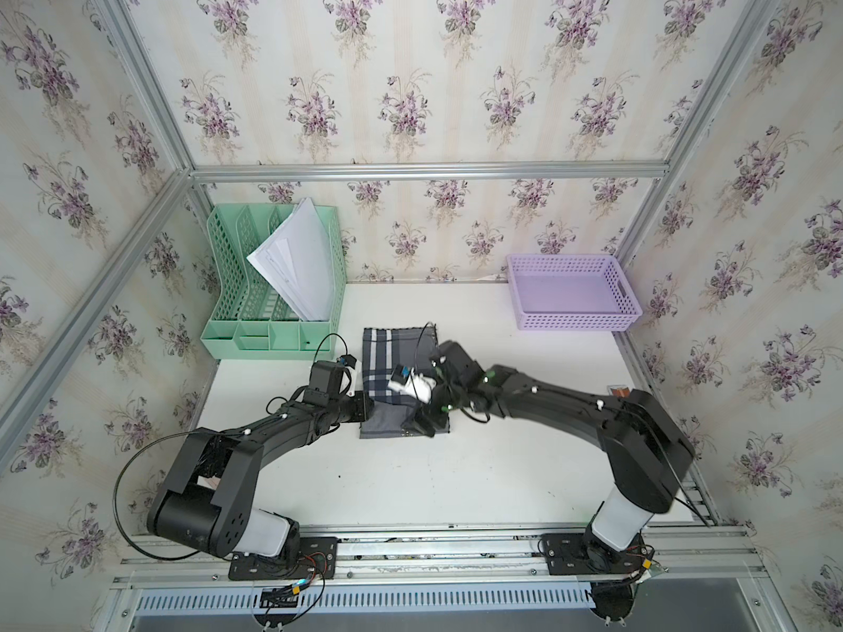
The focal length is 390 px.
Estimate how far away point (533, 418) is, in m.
0.578
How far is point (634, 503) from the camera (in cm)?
49.2
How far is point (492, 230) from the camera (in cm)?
114.5
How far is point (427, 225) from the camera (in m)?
1.120
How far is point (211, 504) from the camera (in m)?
0.435
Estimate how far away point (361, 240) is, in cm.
115.7
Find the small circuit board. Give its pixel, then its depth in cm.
(286, 596), 72.0 cm
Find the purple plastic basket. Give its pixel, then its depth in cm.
(550, 292), 123.3 cm
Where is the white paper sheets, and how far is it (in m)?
(299, 255), 0.963 m
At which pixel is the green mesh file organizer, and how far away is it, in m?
(256, 318), 1.123 m
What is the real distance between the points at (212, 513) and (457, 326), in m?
0.793
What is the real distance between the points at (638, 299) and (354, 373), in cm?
82.3
